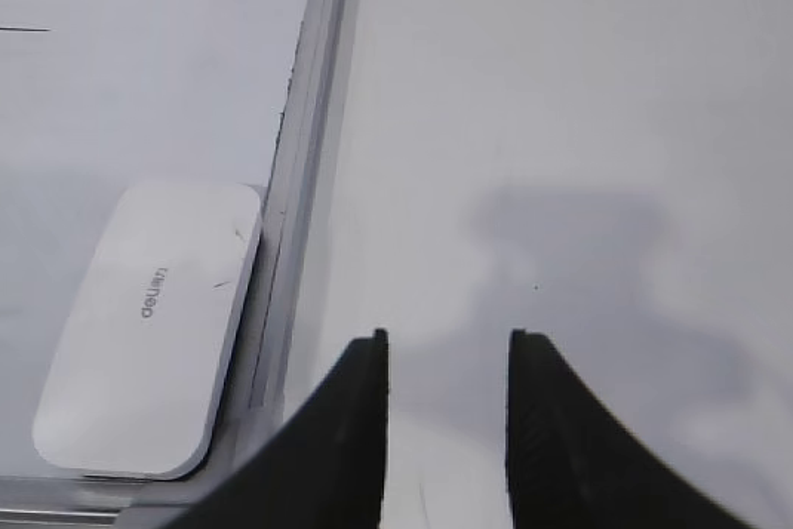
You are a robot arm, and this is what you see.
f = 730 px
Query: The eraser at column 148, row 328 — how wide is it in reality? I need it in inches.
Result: 2.5 in
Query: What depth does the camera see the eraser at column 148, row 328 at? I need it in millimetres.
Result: 289 mm
